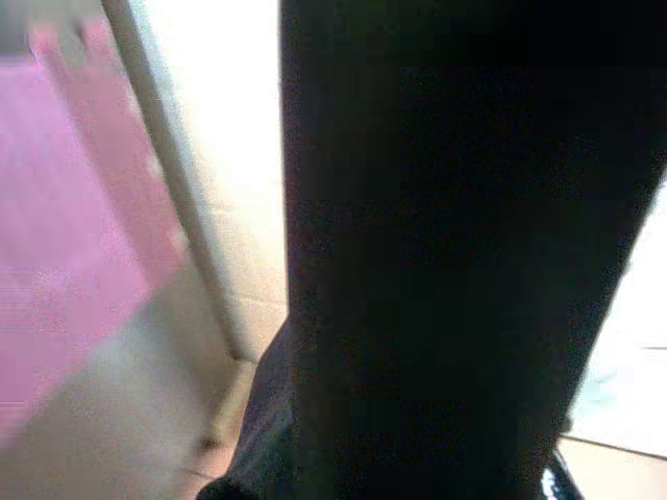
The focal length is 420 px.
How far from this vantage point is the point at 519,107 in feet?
0.186

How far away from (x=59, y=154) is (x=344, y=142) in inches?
22.24

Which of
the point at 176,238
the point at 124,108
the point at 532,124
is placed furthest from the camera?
the point at 176,238

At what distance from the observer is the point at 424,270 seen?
0.064m

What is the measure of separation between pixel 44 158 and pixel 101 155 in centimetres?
8.0

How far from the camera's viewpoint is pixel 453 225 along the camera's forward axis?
61mm

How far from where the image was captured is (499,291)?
64mm

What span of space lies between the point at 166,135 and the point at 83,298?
1.100 ft

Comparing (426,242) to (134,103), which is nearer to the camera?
(426,242)

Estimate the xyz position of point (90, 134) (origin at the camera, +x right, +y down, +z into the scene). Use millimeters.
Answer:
(-314, -142, 548)

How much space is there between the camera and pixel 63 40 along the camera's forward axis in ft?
1.674

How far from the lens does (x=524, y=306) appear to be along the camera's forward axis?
6.5 cm

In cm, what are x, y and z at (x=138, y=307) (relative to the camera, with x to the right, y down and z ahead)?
(-29.6, 9.5, 64.2)

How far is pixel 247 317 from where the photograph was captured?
3.242 ft

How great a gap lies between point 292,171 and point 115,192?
0.603 m

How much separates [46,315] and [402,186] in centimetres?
56.9

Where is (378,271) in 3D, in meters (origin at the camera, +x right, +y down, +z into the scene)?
(0.007, 0.004, 0.065)

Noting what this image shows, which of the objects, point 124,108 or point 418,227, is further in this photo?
point 124,108

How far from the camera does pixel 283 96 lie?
6.2 cm

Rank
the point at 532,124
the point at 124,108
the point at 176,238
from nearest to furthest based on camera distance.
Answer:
the point at 532,124 → the point at 124,108 → the point at 176,238

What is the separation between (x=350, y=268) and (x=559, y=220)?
31 millimetres

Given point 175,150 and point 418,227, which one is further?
point 175,150

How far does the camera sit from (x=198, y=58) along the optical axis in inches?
26.47
